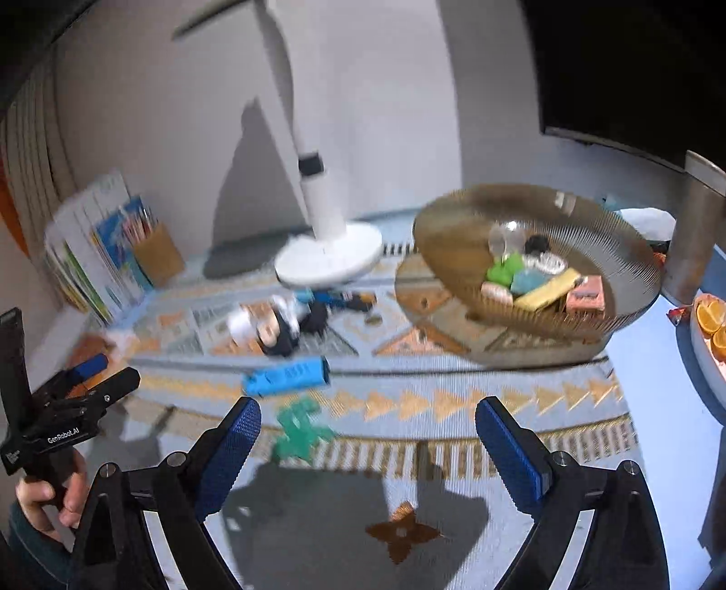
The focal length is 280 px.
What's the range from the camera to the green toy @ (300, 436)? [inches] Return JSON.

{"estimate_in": 7.9}

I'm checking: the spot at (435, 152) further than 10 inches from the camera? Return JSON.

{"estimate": true}

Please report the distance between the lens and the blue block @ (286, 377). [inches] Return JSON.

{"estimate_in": 9.2}

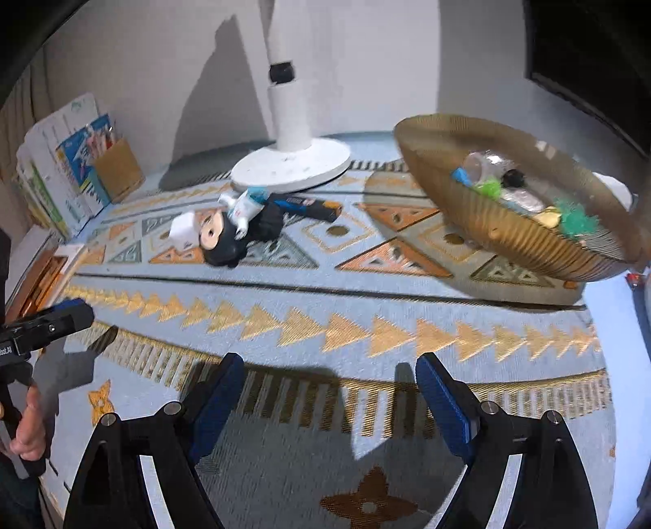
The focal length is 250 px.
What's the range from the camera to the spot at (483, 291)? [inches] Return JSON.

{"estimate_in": 6.1}

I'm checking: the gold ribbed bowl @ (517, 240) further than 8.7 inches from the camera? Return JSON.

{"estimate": false}

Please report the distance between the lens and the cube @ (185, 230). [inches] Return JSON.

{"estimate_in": 7.8}

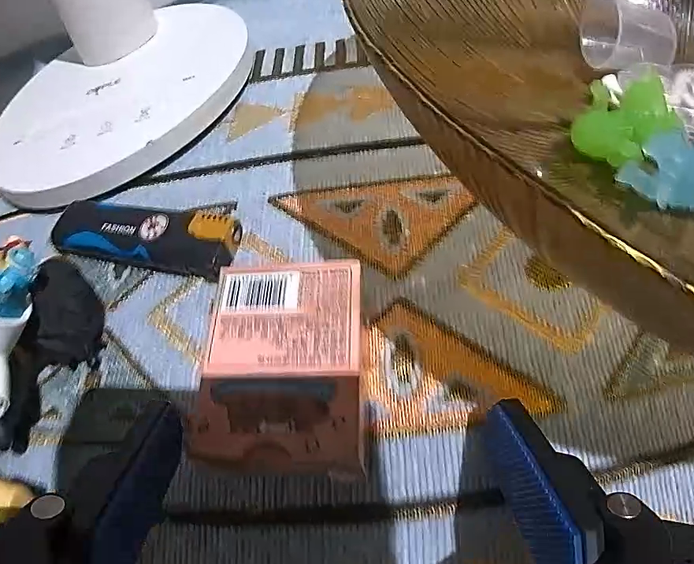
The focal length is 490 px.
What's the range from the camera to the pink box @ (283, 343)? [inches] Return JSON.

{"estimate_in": 4.7}

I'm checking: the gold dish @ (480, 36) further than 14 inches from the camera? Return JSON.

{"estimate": false}

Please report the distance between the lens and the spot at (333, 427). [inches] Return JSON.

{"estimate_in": 4.3}

